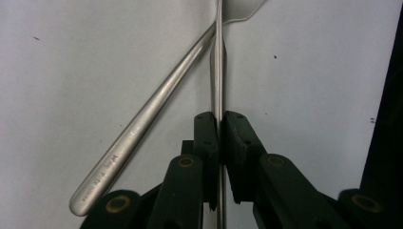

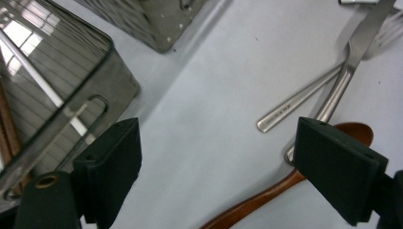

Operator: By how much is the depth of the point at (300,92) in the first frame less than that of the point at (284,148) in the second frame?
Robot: 8.0 centimeters
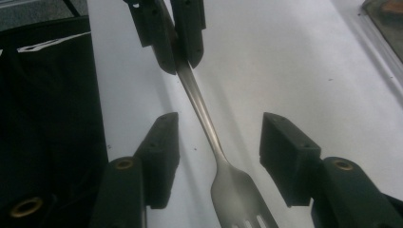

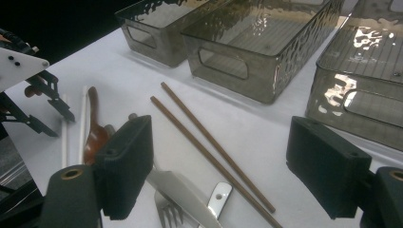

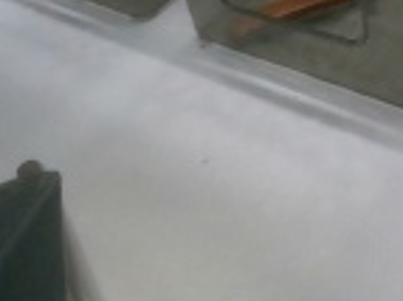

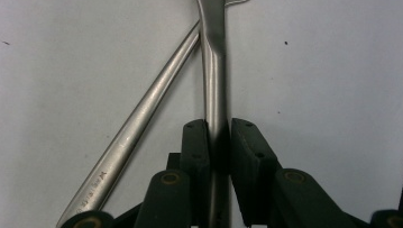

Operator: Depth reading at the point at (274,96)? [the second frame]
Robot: approx. 20.7 centimeters
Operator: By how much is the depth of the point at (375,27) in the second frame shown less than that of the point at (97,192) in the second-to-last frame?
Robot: 8.1 centimeters
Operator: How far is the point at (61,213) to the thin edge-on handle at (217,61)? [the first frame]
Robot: approx. 11.8 centimeters
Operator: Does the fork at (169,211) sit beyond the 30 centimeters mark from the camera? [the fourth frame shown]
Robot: no
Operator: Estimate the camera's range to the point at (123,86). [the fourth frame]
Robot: approx. 36.7 centimeters
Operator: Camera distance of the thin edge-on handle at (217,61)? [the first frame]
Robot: approx. 11.2 centimeters
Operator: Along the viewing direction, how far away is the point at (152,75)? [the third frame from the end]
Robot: approx. 37.7 centimeters
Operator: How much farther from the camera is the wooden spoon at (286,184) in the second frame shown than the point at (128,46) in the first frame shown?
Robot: 6.5 centimeters
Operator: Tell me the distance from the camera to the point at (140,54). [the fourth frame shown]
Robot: approx. 43.6 centimeters
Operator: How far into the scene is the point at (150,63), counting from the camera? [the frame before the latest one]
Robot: approx. 35.2 centimeters
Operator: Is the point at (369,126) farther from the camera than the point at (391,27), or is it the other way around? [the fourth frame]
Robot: the point at (391,27)
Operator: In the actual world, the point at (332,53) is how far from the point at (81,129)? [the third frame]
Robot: approx. 25.6 centimeters
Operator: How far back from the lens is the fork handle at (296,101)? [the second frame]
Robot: approx. 20.5 centimeters
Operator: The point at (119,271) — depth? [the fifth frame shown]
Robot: approx. 25.8 centimeters
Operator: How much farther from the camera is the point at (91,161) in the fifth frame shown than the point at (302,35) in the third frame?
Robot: 11.2 centimeters
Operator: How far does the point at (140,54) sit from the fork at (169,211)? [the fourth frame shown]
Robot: approx. 33.6 centimeters
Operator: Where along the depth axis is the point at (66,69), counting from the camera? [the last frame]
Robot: approx. 11.6 centimeters
